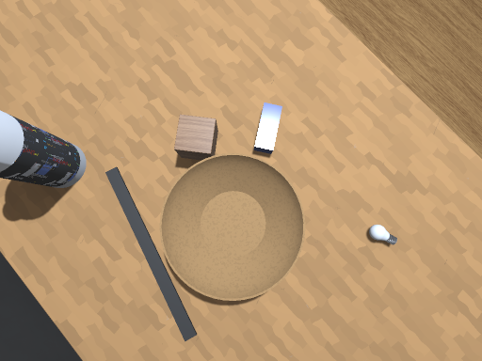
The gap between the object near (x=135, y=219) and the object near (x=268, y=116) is 19 centimeters.
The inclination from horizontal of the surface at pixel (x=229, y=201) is 0 degrees.
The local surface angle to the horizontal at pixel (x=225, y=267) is 43 degrees.
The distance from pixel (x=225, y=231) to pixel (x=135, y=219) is 13 centimeters.
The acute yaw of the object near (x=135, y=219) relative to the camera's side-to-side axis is 62 degrees.
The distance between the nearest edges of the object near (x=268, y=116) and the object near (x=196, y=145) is 6 centimeters.
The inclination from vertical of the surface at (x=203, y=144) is 90 degrees.
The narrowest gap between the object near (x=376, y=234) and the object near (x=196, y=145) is 24 centimeters.
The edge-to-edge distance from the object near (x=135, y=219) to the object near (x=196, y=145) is 9 centimeters.
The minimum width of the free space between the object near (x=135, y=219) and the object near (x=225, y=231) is 4 centimeters.
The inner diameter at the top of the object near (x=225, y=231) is 17 centimeters.
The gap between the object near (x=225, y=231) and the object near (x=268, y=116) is 3 centimeters.
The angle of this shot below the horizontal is 82 degrees.
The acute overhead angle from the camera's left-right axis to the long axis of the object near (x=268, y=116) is 78 degrees.
